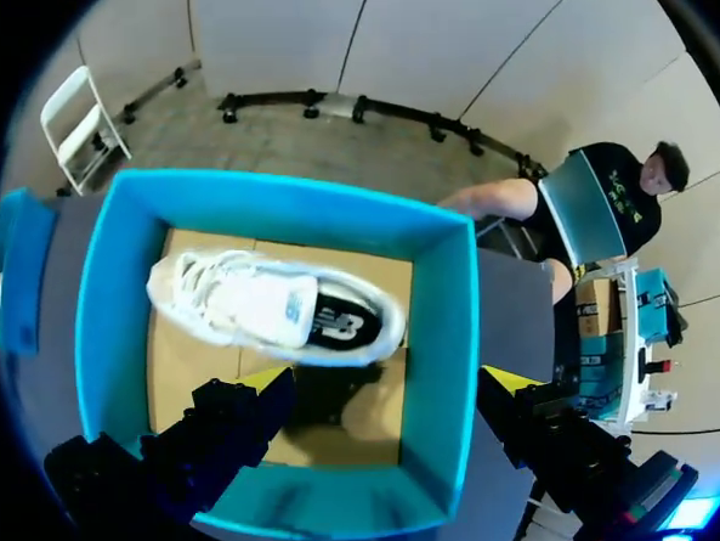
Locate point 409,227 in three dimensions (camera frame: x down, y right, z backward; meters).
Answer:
(-0.042, 0.049, -0.247)

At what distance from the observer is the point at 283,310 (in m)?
0.21

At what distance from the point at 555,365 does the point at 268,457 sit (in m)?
1.45

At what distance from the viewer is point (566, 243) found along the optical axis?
0.69 m

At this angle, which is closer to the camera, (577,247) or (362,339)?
(362,339)

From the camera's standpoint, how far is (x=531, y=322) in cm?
37.5

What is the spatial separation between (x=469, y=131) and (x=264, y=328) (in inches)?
73.20

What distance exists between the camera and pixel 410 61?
101.6 cm

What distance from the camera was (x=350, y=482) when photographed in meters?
0.22

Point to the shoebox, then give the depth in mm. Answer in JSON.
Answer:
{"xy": [448, 331], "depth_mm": 228}

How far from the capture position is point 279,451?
0.25 meters

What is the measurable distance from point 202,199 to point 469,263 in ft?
0.87

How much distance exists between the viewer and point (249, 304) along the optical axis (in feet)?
0.69

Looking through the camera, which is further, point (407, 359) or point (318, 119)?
point (318, 119)

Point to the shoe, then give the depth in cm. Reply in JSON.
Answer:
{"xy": [272, 313], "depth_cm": 20.9}

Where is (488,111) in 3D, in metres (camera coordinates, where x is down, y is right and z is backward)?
(-1.052, 0.802, -1.271)

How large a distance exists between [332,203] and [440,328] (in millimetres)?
160

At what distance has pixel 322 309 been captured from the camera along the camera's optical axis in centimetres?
26.4

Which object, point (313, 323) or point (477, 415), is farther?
point (477, 415)
